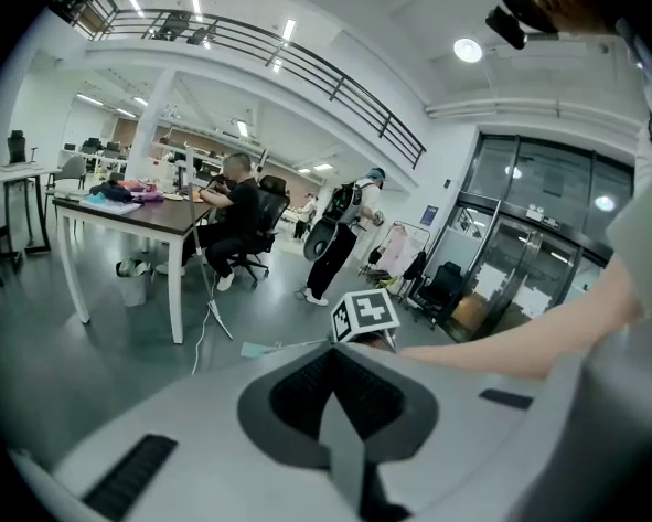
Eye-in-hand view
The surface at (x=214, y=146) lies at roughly 4.32 meters from the camera.
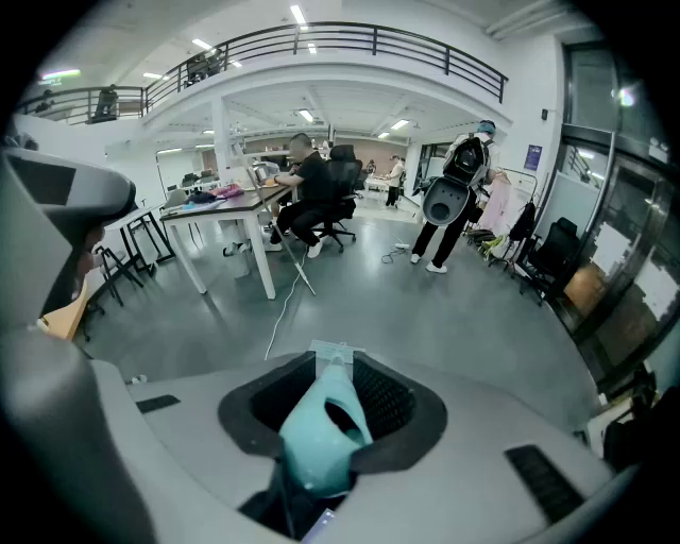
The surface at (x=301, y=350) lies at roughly 0.95 meters from the camera.
